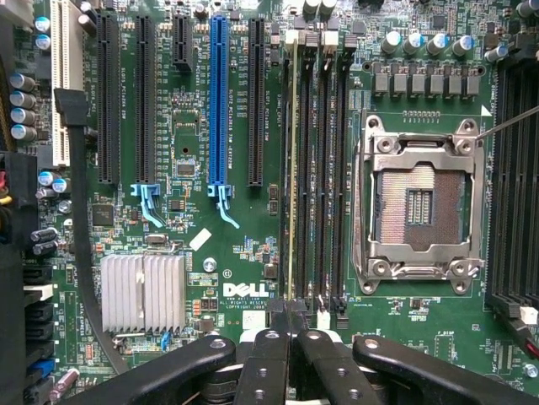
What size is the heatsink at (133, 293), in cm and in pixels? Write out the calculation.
Physical size ≈ 4.5 cm
Edges: (101, 293), (184, 293)
Apparent size = 184 - 101 = 83 px
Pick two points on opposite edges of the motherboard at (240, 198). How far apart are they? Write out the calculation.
Physical size ≈ 26.3 cm
Edges: (37, 199), (497, 198)
Apparent size = √((497 - 37)² + (199 - 198)²) = 460 px
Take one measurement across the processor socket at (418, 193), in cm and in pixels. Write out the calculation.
Physical size ≈ 8.3 cm
Edges: (417, 279), (419, 133)
Apparent size = √((419 - 417)² + (279 - 133)²) = 146 px
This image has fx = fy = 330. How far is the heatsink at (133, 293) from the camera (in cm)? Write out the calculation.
Depth = focal length · physical size / apparent size = 330 · 4.5 / 83 = 17.9 cm
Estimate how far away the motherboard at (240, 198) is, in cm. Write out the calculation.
Depth = focal length · physical size / apparent size = 330 · 26.3 / 460 = 18.9 cm
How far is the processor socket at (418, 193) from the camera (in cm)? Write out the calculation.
Depth = focal length · physical size / apparent size = 330 · 8.3 / 146 = 18.8 cm
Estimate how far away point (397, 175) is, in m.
0.189
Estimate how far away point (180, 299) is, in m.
0.185
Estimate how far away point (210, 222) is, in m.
0.191
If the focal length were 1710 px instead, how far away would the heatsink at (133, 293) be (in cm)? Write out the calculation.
Depth = focal length · physical size / apparent size = 1710 · 4.5 / 83 = 92.7 cm
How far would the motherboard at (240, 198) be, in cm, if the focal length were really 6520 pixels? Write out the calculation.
Depth = focal length · physical size / apparent size = 6520 · 26.3 / 460 = 372.8 cm
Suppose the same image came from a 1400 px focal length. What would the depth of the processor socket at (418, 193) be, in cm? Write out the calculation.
Depth = focal length · physical size / apparent size = 1400 · 8.3 / 146 = 79.6 cm
